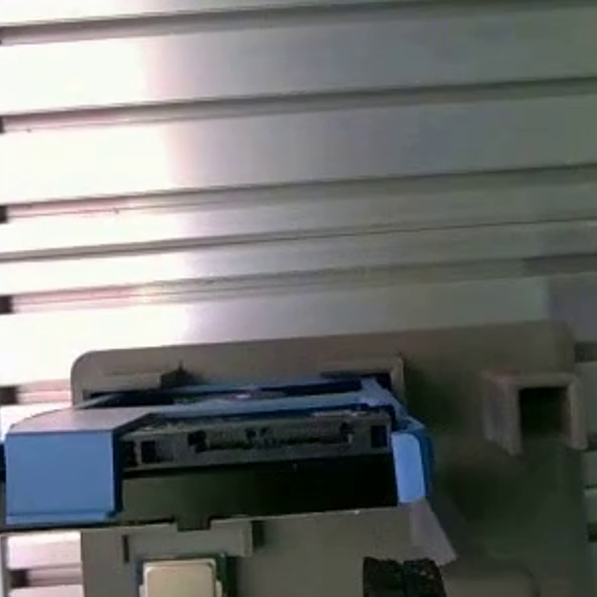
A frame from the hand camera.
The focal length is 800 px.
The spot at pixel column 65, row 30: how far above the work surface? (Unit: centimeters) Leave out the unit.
0.0

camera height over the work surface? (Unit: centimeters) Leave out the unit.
35.2

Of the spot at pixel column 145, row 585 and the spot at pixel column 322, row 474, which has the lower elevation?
spot at pixel column 145, row 585

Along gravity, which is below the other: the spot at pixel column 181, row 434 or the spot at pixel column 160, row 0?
spot at pixel column 160, row 0

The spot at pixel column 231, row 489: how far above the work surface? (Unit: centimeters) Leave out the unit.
15.6

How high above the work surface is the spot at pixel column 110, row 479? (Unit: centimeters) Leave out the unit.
15.9

